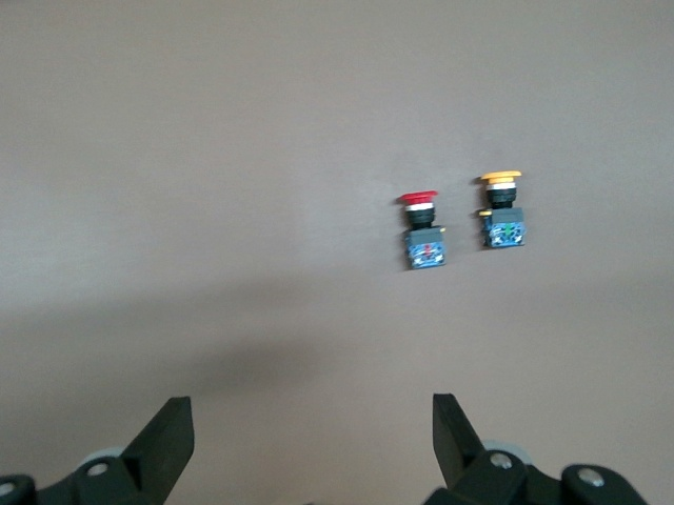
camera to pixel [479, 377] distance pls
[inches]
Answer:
17.4 in.
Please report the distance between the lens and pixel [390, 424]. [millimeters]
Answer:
441 mm.
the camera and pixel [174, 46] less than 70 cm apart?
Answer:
Yes.
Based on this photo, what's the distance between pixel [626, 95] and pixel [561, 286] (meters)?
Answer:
0.217 m.
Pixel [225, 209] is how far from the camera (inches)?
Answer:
16.9 in.
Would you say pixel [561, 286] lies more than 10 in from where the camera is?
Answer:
Yes.
